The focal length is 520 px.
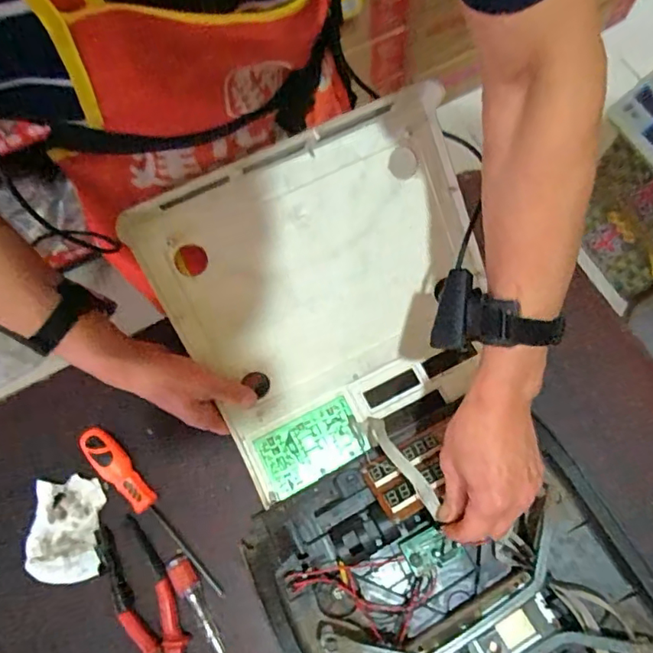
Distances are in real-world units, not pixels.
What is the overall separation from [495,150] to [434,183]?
0.172 m

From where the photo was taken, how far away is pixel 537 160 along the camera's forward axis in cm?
35.7

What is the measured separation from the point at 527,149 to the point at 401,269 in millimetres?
229

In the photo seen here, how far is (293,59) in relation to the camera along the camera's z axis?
406 mm

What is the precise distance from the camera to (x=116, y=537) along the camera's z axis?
547 mm

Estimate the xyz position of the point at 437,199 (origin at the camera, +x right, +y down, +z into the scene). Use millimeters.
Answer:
(119, -135, 558)

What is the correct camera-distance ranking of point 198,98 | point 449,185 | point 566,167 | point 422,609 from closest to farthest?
point 566,167
point 198,98
point 422,609
point 449,185

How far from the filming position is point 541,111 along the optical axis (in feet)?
1.133

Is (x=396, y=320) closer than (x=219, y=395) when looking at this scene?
No

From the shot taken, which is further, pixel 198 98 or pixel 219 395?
pixel 219 395

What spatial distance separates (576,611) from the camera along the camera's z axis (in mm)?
482

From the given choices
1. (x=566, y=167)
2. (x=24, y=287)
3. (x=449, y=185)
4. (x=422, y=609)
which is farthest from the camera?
(x=449, y=185)

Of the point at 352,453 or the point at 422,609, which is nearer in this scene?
the point at 422,609

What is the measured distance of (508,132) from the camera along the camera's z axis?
366mm

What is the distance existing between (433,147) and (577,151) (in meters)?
0.214

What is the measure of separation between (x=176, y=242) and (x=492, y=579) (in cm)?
44.5

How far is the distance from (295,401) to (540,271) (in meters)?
0.300

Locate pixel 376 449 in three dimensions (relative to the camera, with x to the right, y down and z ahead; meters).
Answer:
(0.054, 0.132, 0.560)

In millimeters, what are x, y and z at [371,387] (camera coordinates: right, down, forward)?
(51, 70, 600)

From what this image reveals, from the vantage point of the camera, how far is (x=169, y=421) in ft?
1.909

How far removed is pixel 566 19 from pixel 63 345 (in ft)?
1.485

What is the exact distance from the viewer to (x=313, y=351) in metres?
0.573

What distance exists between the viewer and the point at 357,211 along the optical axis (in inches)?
21.51
